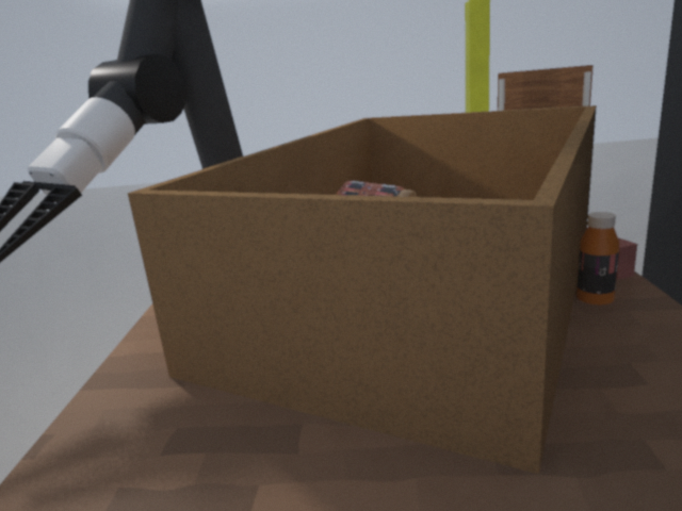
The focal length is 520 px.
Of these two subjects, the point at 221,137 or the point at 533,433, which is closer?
the point at 533,433

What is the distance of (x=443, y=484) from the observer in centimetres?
41.9

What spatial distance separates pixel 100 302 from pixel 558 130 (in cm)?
226.6

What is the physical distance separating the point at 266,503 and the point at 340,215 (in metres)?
0.237

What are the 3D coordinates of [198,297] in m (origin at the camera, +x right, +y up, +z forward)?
(-0.147, -0.043, 0.530)

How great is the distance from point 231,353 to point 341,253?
185 mm

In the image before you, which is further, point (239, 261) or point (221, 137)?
point (221, 137)

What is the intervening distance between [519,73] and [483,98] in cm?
57.6

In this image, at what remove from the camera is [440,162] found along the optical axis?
0.973 meters

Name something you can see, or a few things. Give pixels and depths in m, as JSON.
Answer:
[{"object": "bottle", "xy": [598, 260], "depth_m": 0.665}]

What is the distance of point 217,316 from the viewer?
52.7 centimetres

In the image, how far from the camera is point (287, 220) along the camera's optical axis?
447mm

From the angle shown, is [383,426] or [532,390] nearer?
[532,390]

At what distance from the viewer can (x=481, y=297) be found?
15.45 inches

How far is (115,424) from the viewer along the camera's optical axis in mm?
523

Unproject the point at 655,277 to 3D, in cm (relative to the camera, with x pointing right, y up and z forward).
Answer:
(63.5, -4.4, 108.8)

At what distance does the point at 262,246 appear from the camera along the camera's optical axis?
46.9 centimetres

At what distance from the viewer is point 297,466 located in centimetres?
44.8
